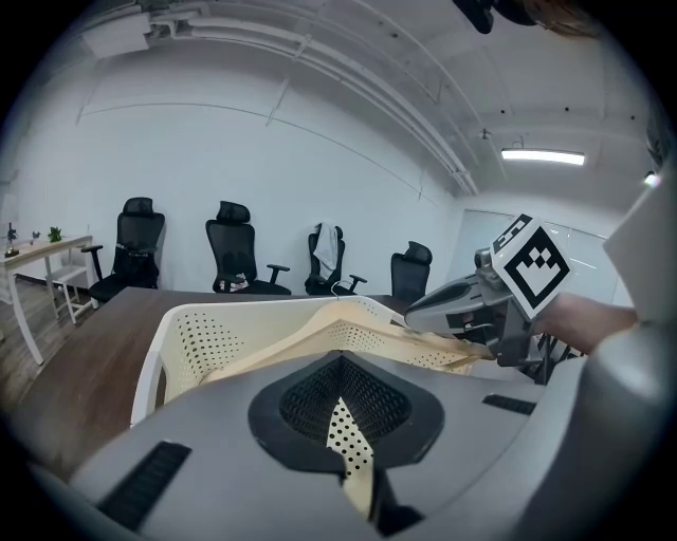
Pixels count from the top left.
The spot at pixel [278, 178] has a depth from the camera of 4.8 feet.
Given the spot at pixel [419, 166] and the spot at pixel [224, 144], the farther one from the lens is the spot at pixel [419, 166].
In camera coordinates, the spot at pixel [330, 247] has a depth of 5.9 feet.
